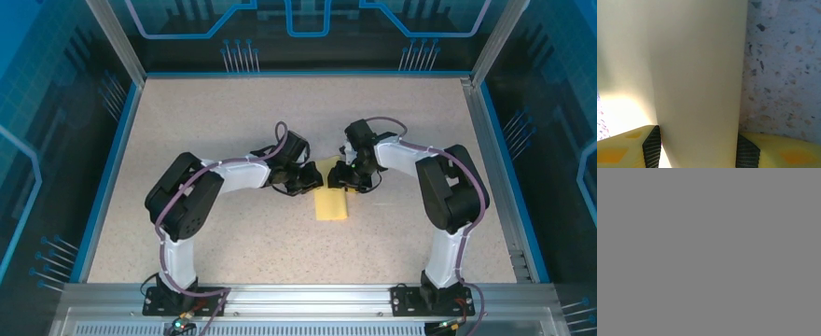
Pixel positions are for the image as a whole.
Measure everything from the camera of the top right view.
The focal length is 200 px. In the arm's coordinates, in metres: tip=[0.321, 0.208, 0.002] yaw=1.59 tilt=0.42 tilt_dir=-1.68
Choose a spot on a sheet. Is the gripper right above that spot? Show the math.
Sheet: pixel (687, 37)
Spot straight below the gripper: (700, 134)
Gap right in the picture: about -0.003 m
Gap up in the picture: about 0.047 m
Picture right, in the arm's axes = (cos(yaw), sin(yaw)) = (cos(1.59), sin(1.59)) = (-0.019, 1.000)
Picture up, in the arm's axes = (-sin(yaw), cos(yaw)) = (-1.000, -0.019)
Move = gap right * picture right + gap up * picture up = -0.003 * (-0.019, 1.000) + 0.047 * (-1.000, -0.019) = (-0.047, -0.004) m
New position = tip + move = (0.321, 0.208) + (-0.047, -0.004) = (0.274, 0.204) m
Length of the move = sqrt((-0.047)^2 + (-0.004)^2) = 0.047 m
Lined up (within 0.02 m)? 0.047 >= 0.02, so no
